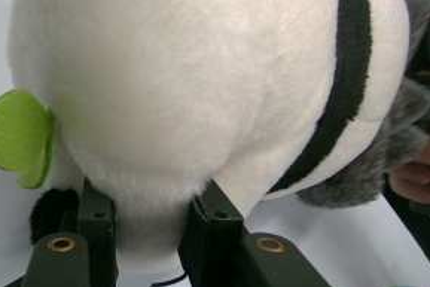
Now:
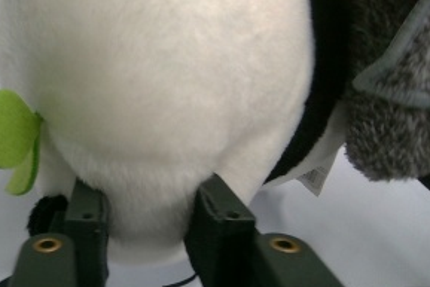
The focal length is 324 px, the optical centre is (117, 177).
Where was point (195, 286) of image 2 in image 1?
[184, 285]
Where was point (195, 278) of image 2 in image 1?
[185, 278]
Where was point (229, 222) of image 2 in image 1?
on the gripper
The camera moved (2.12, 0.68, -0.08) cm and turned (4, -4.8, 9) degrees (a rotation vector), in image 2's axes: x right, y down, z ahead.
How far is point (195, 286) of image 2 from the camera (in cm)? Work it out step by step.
Match in image 1: (184, 285)
Lens distortion: small
With the camera's turn undone = (184, 285) rotated by (-4, 4.8, -9) degrees = (234, 299)
Shift in x = 234 − 195 = 39 px
Pixels from centre = 234 − 117 = 117 px
Depth = (focal length × move right − pixels from centre × move ahead) ÷ shift = (324 × 2.12 − 117 × (-0.08)) ÷ 39 = (686.88 − (-9.36)) ÷ 39 = 696.24 ÷ 39 = 17.9 cm
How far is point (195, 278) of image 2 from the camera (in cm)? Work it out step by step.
Match in image 1: (185, 278)
Lens distortion: small
With the camera's turn undone = (185, 278) rotated by (-4, 4.8, -9) degrees = (234, 291)
Shift in x = 234 − 195 = 39 px
Pixels from centre = 234 − 117 = 117 px
Depth = (focal length × move right − pixels from centre × move ahead) ÷ shift = (324 × 2.12 − 117 × (-0.08)) ÷ 39 = (686.88 − (-9.36)) ÷ 39 = 696.24 ÷ 39 = 17.9 cm
